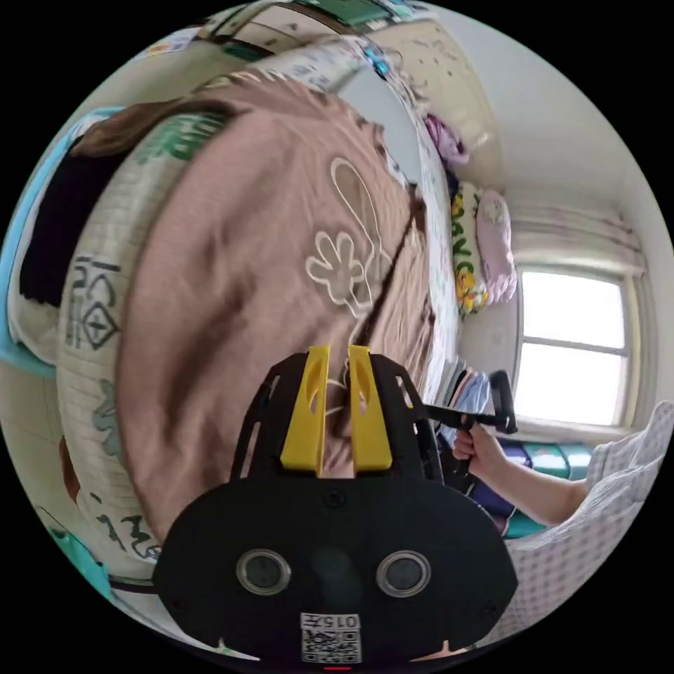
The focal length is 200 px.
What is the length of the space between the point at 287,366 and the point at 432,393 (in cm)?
61.0

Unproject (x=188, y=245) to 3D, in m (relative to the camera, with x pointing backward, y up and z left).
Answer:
(-0.097, 0.065, 0.100)

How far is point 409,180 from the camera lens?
1.194 feet

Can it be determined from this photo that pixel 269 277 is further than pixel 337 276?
No

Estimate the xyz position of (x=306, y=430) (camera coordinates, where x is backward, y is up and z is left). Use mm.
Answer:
(-71, -33, 13)

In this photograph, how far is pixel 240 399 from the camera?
0.130m

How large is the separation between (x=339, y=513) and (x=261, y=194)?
0.202 m

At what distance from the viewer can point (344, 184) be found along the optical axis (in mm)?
192

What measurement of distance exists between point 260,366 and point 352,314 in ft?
0.410

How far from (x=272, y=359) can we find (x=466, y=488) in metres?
1.253

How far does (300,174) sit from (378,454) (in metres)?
0.228

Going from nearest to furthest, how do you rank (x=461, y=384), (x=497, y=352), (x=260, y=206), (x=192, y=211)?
(x=192, y=211) → (x=260, y=206) → (x=461, y=384) → (x=497, y=352)

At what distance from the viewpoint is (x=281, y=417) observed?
7.5 centimetres

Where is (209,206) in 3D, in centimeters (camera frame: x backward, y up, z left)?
(-10.2, 9.9, 9.4)

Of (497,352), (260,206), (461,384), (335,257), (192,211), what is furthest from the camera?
(497,352)

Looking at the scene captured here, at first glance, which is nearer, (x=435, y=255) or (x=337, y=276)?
(x=337, y=276)

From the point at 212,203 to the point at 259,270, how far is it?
6.6cm

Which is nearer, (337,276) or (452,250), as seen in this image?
(337,276)

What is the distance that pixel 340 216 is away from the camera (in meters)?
0.197

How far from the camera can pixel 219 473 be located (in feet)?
0.370

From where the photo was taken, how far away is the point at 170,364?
9.5 centimetres

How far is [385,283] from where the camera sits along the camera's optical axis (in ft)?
0.945

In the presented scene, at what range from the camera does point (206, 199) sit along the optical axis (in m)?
0.099
